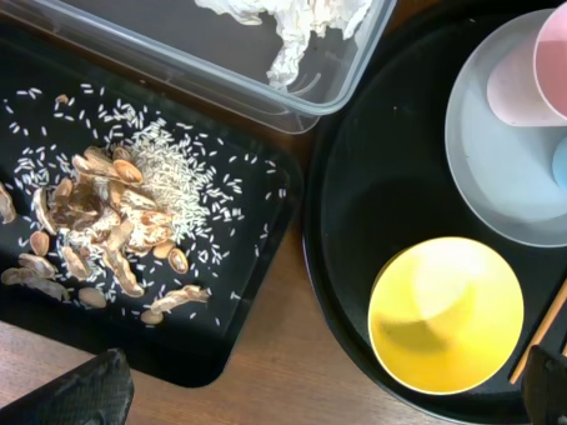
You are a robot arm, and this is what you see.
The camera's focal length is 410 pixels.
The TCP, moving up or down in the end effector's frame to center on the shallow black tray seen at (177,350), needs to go 6.3 inches down.
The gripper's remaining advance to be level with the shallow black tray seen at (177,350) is 6.9 inches.
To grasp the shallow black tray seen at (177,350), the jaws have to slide left.
